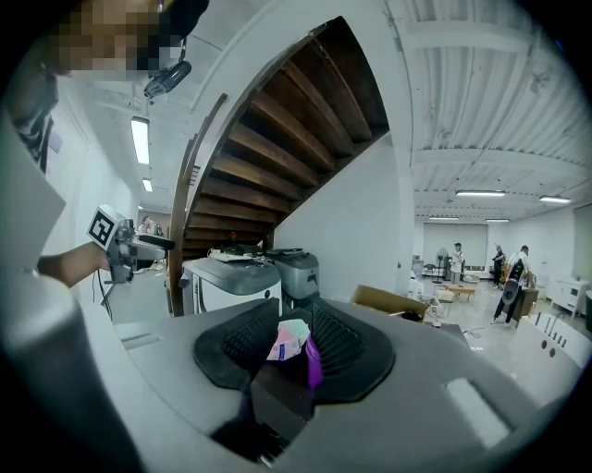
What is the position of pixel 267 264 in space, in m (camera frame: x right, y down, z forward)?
(-0.191, 0.215, 0.895)

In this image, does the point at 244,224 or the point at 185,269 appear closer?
the point at 185,269

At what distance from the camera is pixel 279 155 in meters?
1.14

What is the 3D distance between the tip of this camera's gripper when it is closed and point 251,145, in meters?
1.12

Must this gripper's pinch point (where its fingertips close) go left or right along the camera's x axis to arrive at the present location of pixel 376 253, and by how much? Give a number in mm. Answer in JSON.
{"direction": "right", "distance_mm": 825}

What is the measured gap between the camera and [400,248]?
1.24 m

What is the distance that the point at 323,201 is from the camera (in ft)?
5.43

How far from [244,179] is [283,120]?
61.1cm

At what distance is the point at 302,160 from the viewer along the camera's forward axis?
53.26 inches

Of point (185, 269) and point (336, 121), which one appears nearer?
point (185, 269)

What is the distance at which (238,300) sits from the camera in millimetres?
643

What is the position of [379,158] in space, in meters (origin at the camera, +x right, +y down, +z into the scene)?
(0.890, -0.794, 1.272)

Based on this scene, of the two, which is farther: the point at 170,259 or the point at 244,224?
the point at 244,224

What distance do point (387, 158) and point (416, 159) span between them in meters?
0.77

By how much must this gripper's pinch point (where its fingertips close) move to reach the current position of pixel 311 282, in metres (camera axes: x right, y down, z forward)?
(0.154, 0.457, 1.262)

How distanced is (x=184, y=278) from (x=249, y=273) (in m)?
0.49

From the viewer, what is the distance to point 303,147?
1.13 metres

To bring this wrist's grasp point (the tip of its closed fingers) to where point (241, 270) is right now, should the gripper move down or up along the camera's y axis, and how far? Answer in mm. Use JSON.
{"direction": "down", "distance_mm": 165}

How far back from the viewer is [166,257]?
4.234 feet

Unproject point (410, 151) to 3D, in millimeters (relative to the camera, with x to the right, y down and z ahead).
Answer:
(1320, -935, 1227)

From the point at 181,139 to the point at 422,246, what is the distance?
25.344ft

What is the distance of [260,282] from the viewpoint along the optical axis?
766 millimetres

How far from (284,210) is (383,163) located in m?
1.31

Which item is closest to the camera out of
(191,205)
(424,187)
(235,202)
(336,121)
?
(336,121)

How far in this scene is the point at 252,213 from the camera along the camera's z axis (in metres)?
1.73

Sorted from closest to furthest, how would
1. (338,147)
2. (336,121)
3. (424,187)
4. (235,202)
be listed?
1. (336,121)
2. (338,147)
3. (235,202)
4. (424,187)

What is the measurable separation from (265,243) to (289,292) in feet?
3.85
